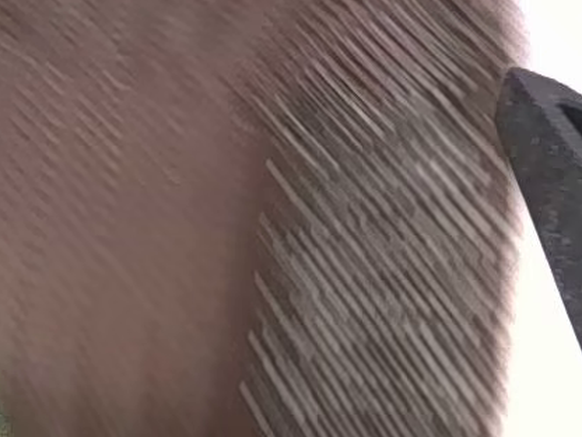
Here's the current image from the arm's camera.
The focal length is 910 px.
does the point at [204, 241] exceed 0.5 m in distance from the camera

Nope.

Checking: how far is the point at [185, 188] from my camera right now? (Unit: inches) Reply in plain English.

The point at [185, 188] lies at roughly 13.2 in from the camera.

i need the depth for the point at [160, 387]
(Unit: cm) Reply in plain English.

The distance from the camera to the point at [160, 387] is 31.5 cm.

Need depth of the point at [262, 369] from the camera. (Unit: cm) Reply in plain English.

From the viewpoint of this photo, the point at [262, 369] is 33.6 cm away.

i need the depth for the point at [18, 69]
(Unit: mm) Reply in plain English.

The range from the camera to the point at [18, 69] is 311 mm.

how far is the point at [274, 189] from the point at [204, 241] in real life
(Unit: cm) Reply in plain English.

Going straight from the point at [204, 241] to the point at [274, 189] covers 3.7 cm.

